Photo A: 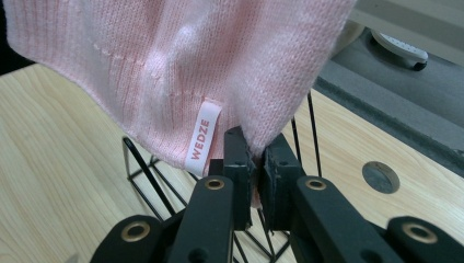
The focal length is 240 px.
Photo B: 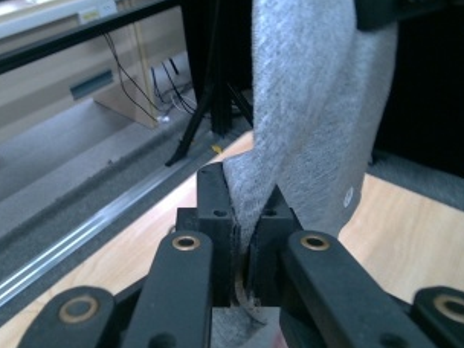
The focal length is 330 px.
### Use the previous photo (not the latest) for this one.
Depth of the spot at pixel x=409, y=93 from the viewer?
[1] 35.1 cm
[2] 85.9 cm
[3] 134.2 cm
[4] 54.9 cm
3

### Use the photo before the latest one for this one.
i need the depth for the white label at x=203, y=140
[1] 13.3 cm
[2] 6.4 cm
1

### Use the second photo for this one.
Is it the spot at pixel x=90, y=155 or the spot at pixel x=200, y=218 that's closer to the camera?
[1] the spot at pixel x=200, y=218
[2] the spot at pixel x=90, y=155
1

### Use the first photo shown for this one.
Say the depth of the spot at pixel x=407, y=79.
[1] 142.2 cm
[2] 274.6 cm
1

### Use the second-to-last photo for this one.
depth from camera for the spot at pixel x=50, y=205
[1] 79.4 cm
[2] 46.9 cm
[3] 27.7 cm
3

